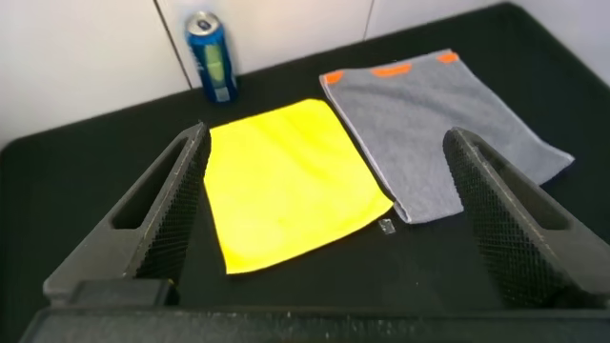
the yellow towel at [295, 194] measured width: 28.4 centimeters.
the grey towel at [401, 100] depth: 65.3 centimeters.
